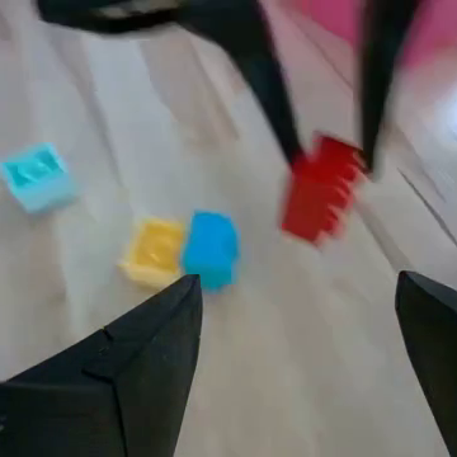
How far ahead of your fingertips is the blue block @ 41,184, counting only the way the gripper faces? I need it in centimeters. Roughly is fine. 14 centimeters.
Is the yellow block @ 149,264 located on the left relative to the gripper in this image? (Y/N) Y.
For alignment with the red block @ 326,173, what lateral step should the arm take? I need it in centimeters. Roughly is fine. Right: 1 centimeter.
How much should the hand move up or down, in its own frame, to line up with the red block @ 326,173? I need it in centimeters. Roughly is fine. Go 2 centimeters up.
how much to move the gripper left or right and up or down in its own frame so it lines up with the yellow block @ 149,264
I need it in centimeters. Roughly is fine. Move 7 centimeters left and 4 centimeters down.
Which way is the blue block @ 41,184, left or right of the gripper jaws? Left.
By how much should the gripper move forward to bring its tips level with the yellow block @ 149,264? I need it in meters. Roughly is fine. 0.10 meters.
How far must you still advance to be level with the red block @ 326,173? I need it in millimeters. 58 millimeters.
